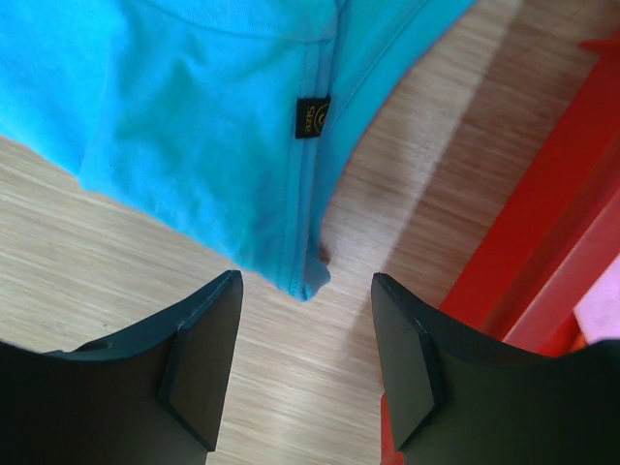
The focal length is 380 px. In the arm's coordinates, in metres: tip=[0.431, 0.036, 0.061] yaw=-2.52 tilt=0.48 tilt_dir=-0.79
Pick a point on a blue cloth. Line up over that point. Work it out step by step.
Blue cloth: at (162, 101)
Spot straight below the gripper: (308, 256)
Offset right in the picture ≈ -0.054 m
Offset up in the picture ≈ 0.064 m
Picture right, in the arm's axes = (cos(yaw), sin(yaw)) = (cos(-2.52), sin(-2.52)) = (-0.813, -0.582)
Picture up, in the arm's axes = (-sin(yaw), cos(yaw)) = (0.582, -0.813)
Move = offset right × picture right + offset up × picture up = -0.054 × (-0.813, -0.582) + 0.064 × (0.582, -0.813) = (0.081, -0.021) m
Target = tip + move = (0.431, 0.036) + (0.081, -0.021) = (0.512, 0.015) m
Length of the move = √(0.081² + (-0.021)²) = 0.084 m
Lined up already (within 0.02 m)? 0.084 ≥ 0.02, so no
